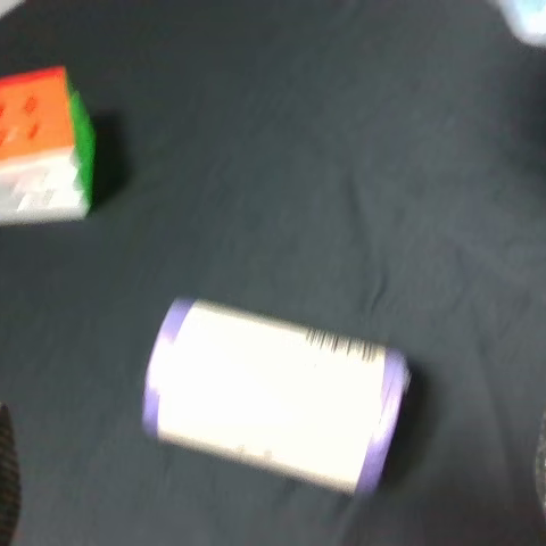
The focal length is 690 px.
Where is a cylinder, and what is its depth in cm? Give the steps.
Pixel: (294, 400)
Endpoints: (150, 359), (394, 427)
Apparent size = √((394 − 150)² + (427 − 359)²) = 253 px
Physical size ≈ 11.6 cm
Depth = focal length × physical size ÷ apparent size = 690 × 11.6 ÷ 253 = 31.6 cm
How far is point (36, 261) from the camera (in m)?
0.414
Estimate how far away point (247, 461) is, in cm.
36.1
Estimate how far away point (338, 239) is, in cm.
41.3
